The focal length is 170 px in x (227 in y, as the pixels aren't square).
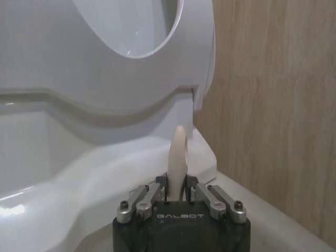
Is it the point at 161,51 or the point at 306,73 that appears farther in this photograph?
the point at 306,73

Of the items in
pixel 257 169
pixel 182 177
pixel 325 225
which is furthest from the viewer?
pixel 257 169

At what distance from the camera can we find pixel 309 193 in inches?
17.68

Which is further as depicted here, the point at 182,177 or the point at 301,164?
the point at 301,164

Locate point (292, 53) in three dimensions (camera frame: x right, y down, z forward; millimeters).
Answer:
(342, -154, 463)

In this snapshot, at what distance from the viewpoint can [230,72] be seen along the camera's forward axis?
1.986 feet

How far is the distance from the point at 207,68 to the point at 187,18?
0.319 feet

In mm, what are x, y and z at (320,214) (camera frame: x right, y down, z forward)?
(392, 163, 435)

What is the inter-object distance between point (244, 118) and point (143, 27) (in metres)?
0.411

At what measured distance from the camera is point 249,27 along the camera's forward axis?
54.7 centimetres

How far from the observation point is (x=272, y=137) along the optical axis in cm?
51.2

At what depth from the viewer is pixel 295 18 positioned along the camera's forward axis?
0.453 metres

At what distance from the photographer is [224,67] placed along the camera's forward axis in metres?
0.622

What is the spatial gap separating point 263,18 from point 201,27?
1.020 feet

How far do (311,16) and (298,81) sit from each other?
4.74 inches

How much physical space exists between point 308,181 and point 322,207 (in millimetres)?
53

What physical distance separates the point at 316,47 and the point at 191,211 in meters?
0.506

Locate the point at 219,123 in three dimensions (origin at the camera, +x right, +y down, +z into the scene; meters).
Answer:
(0.195, -0.015, 0.650)

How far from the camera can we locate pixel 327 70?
411 millimetres

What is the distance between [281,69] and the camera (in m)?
0.484

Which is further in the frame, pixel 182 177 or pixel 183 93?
pixel 183 93

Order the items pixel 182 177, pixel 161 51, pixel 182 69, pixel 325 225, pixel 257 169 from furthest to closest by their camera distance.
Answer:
pixel 257 169, pixel 325 225, pixel 182 69, pixel 161 51, pixel 182 177

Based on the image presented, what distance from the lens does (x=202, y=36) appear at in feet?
1.090
